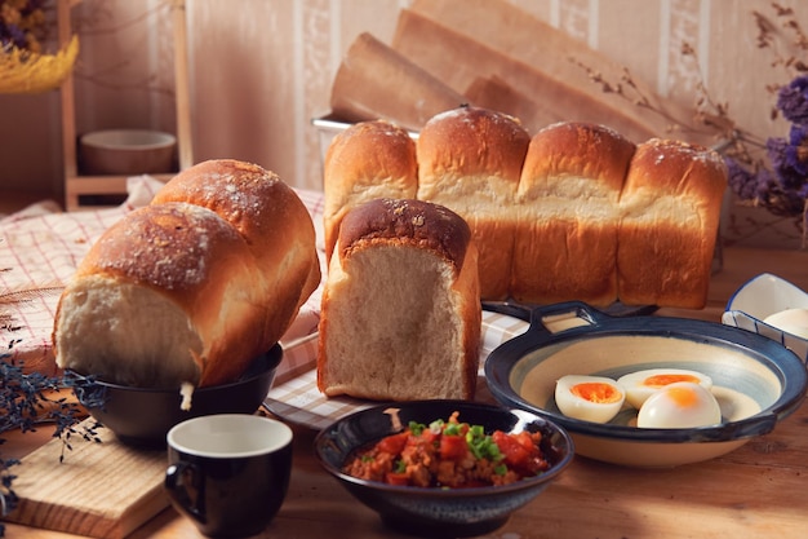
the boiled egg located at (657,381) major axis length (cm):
5.7
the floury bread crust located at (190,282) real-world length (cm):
17.9
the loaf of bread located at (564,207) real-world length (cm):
29.8
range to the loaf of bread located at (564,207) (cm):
132.9
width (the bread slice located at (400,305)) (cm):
10.5
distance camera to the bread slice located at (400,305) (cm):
115.9
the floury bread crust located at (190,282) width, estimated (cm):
11.6
